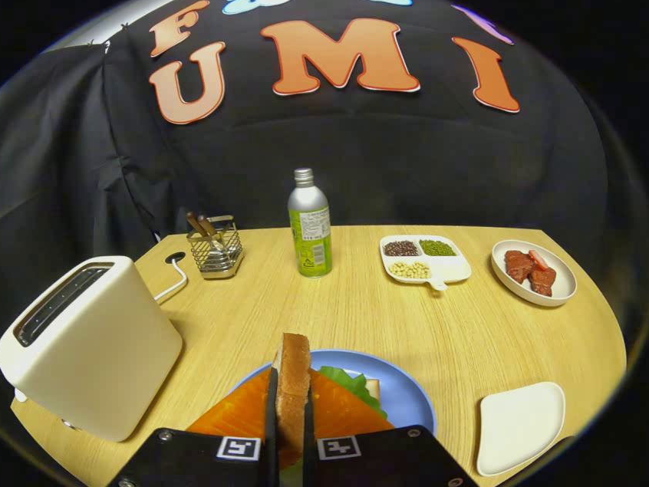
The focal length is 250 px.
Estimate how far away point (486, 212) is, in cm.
52.7
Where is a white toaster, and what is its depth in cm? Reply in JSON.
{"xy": [90, 343], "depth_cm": 15.8}
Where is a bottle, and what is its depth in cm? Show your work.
Pixel: (305, 203)
Opposite edges: (291, 225), (329, 219)
Span in the image = √((329 - 291)² + (225 - 219)²) = 38 px
True span ≈ 6.0 cm
Depth = focal length · true span / span in the image = 250 · 6.0 / 38 = 39.5 cm
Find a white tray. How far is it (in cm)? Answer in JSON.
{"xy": [449, 266], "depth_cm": 38.4}
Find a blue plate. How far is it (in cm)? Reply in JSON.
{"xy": [404, 403], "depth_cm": 19.8}
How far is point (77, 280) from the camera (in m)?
0.212
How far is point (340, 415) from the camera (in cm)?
8.8
